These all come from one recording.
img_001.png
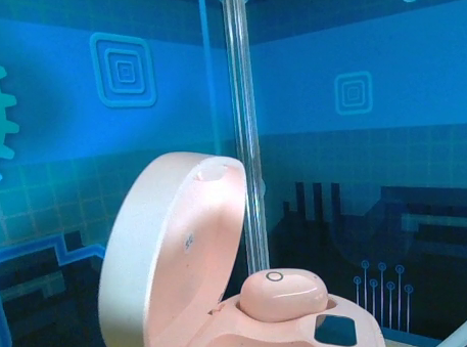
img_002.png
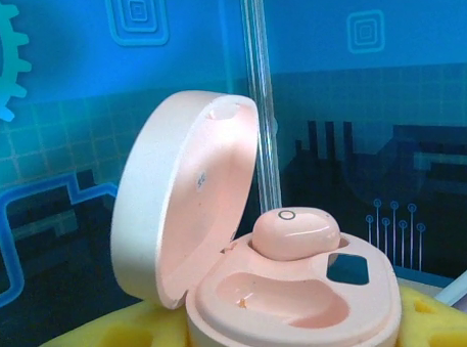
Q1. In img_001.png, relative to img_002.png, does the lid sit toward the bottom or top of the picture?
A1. bottom

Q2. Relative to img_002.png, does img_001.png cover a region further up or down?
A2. up

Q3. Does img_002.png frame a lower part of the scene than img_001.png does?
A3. yes

